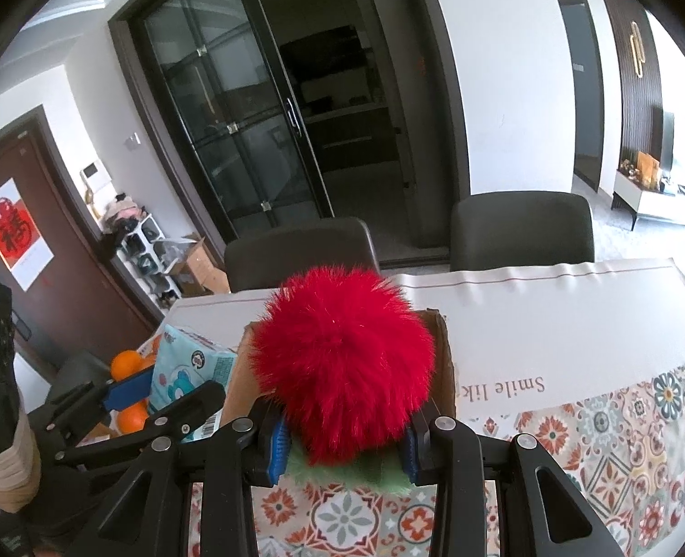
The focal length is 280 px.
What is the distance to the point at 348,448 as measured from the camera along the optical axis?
7.6cm

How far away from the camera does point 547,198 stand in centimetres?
47.3

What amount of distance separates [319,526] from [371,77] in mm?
3505

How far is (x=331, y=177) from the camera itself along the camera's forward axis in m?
3.132

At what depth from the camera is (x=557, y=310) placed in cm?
38.5

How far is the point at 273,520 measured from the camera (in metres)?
0.259

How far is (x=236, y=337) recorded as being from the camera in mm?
546

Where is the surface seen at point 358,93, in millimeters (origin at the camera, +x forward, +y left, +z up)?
(2732, -182, 2146)

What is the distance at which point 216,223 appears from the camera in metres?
1.655

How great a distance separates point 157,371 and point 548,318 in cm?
53.0

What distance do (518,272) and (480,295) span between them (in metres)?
0.103

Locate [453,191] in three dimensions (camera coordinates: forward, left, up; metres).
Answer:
(1.447, -0.623, 0.500)

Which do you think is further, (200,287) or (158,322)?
(158,322)

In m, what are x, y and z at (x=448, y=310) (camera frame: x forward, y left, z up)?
(0.460, -0.184, -0.054)

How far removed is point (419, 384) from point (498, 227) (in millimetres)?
547

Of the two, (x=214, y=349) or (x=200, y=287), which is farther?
(x=200, y=287)

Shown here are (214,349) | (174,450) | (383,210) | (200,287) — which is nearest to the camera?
(174,450)

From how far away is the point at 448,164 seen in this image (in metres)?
1.348

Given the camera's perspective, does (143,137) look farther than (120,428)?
Yes

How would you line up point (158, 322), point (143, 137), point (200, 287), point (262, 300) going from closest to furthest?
point (262, 300)
point (143, 137)
point (200, 287)
point (158, 322)

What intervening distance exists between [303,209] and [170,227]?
0.922 meters

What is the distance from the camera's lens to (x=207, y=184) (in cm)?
147.0
